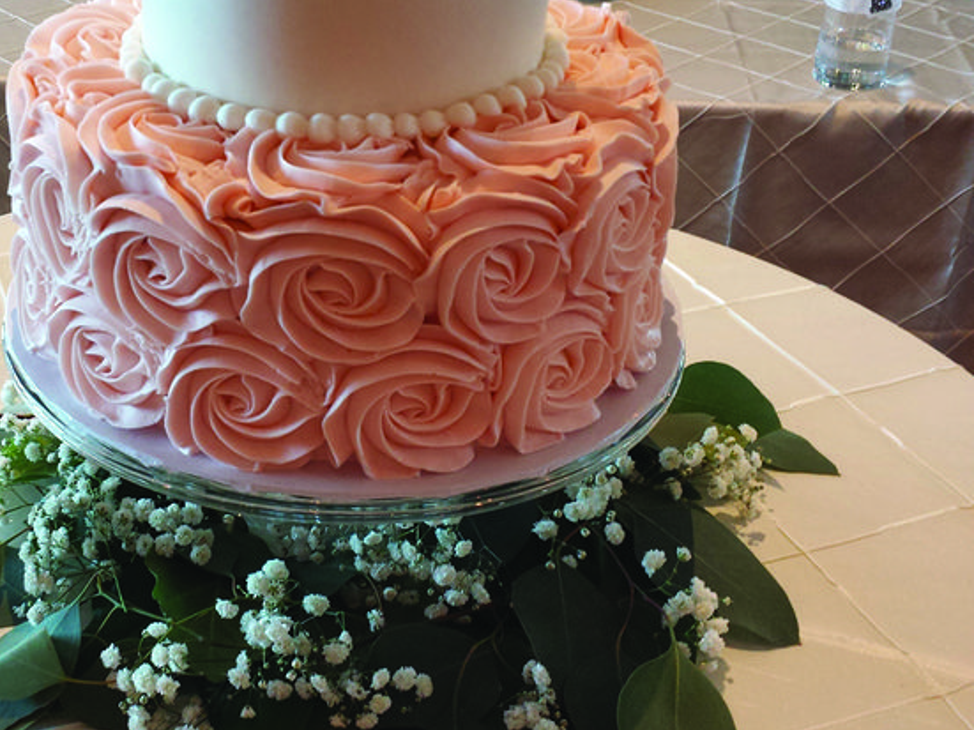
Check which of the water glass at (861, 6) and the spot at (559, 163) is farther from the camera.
I think the water glass at (861, 6).
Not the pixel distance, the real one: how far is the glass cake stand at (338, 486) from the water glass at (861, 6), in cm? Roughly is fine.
Roughly 85 cm.
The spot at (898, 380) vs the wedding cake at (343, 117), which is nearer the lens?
Should be the wedding cake at (343, 117).
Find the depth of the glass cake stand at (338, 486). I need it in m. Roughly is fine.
Estimated at 1.05 m.
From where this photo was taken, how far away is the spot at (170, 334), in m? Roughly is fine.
Around 1.05 m.
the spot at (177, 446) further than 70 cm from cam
yes
